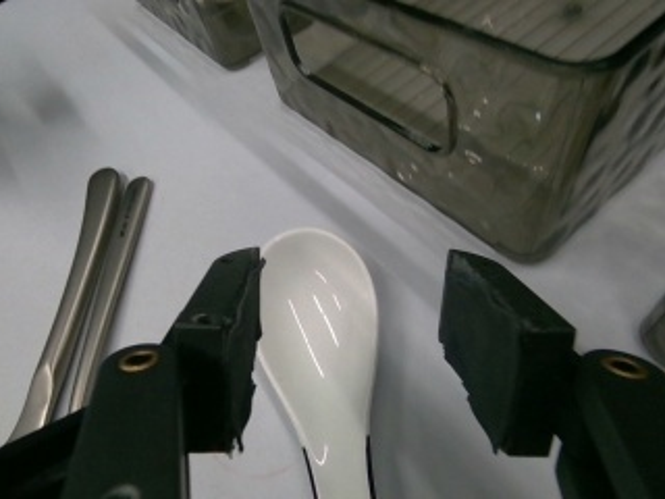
Of the spot at [352, 28] and the spot at [161, 77], the camera is closer to the spot at [352, 28].
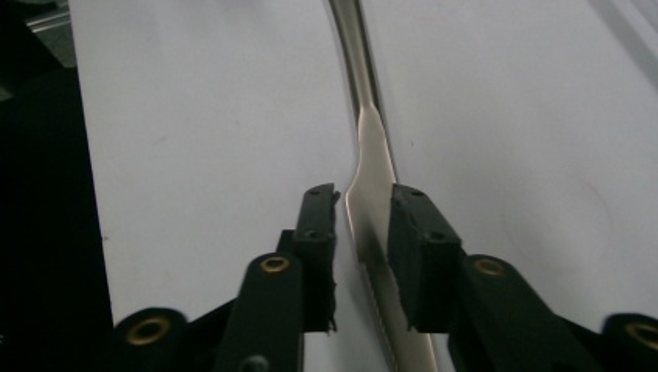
Of the spot at [619, 103] and the spot at [371, 220], the camera is closer to the spot at [371, 220].
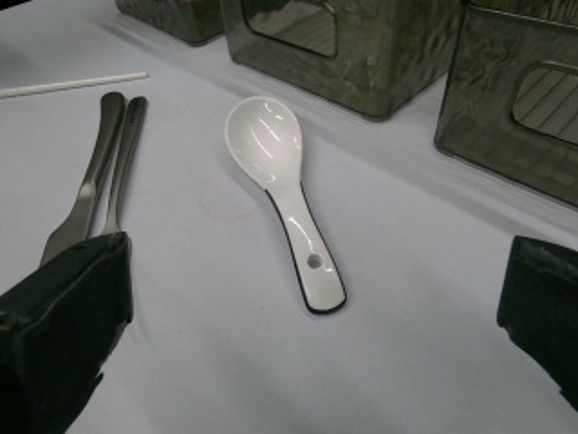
Of the spot at [465, 317] and the spot at [418, 169], the camera is closer to the spot at [465, 317].
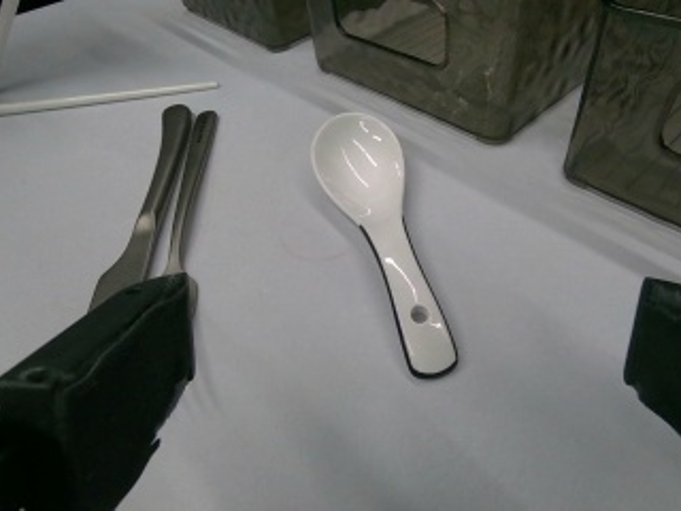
Of the spot at [128, 156] and the spot at [133, 22], the camera is closer to the spot at [128, 156].
